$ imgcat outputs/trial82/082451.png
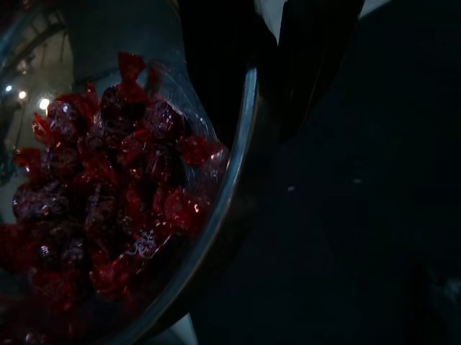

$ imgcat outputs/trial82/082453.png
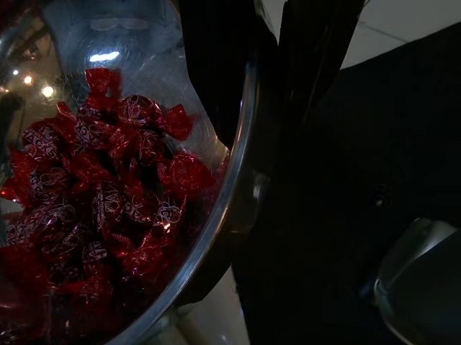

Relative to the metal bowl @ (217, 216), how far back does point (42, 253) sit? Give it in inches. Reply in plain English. Depth difference is 3.1in.
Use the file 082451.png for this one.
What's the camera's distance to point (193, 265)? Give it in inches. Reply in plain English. Point (193, 265) sits about 2.8in away.
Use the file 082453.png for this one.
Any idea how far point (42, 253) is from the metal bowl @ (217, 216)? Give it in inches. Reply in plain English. ~5.1in
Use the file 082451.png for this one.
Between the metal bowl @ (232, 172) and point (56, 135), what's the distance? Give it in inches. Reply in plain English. Around 5.3in.
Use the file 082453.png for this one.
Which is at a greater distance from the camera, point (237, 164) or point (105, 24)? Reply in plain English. It's point (105, 24).
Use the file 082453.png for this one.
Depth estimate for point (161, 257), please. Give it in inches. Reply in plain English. Approximately 5.3in.
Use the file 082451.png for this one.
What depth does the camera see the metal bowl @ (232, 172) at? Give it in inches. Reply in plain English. It's about 2.7in away.
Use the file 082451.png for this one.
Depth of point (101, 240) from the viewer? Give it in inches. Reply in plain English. The camera is 5.2in from point (101, 240).
